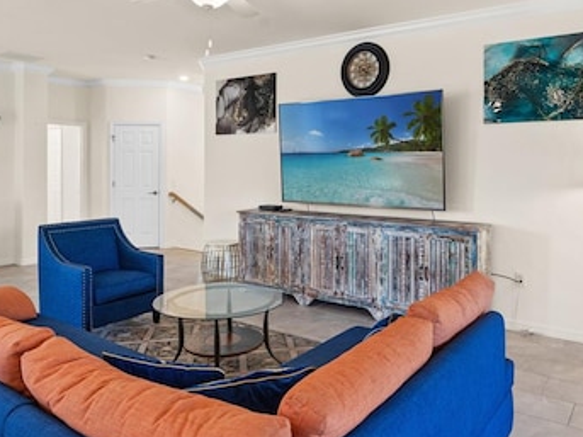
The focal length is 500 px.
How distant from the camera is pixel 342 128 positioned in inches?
180

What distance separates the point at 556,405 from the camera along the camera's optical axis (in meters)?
2.76

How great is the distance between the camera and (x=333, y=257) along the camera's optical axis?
4456mm

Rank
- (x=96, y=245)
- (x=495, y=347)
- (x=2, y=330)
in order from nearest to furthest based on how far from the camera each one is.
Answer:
(x=2, y=330)
(x=495, y=347)
(x=96, y=245)

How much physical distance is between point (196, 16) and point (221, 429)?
3.77 metres

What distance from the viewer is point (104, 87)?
24.9 ft

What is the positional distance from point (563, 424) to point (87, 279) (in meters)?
3.13

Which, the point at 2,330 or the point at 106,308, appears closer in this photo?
the point at 2,330

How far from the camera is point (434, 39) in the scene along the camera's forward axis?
13.4 feet

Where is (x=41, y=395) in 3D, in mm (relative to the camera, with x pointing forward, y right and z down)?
(1437, -654, 458)

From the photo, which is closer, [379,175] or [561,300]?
[561,300]

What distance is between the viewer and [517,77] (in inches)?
145

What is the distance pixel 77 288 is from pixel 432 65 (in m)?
3.30

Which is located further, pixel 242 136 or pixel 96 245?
pixel 242 136

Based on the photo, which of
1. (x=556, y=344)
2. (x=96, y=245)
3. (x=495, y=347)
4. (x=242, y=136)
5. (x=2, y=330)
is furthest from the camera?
(x=242, y=136)

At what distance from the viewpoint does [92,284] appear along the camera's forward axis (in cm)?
383

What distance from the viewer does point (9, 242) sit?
6.77m

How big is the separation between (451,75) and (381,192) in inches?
46.7

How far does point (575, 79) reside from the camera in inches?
136

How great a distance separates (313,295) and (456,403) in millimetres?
2982

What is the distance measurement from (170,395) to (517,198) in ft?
10.9

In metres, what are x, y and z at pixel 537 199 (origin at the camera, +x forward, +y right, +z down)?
(3.72, 1.91, -0.15)

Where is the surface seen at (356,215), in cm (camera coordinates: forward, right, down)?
(469, 62, -4)
